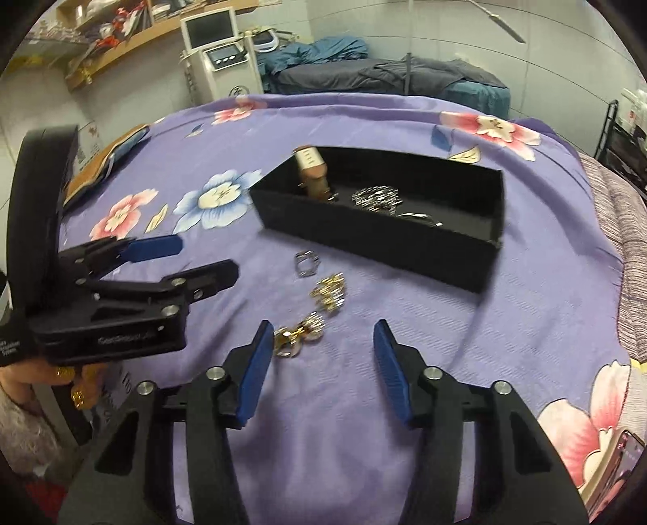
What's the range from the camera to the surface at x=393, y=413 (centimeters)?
10.0 cm
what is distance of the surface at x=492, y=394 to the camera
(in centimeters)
6.0 cm
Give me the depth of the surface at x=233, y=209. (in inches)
10.4 in
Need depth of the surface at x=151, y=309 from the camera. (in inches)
3.5 in
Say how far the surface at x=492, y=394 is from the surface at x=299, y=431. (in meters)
0.090 m
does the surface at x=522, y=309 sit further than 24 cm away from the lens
no
